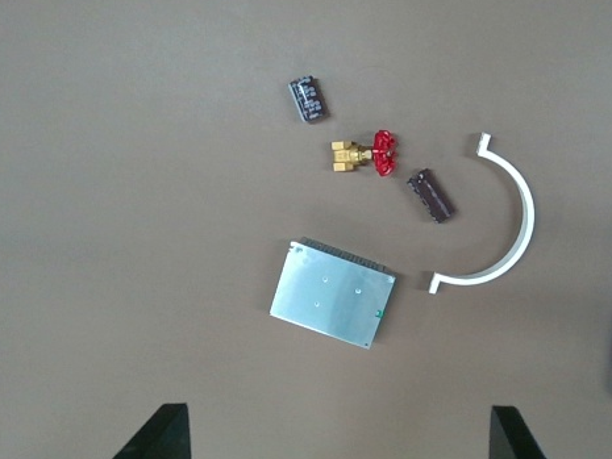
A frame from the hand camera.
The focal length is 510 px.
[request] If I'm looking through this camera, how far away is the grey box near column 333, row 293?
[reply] Approximately 612 millimeters.
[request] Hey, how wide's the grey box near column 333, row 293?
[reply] Approximately 131 millimeters.
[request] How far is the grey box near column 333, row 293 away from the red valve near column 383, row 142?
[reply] Approximately 188 millimeters.
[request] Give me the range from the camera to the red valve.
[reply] Approximately 568 millimeters.
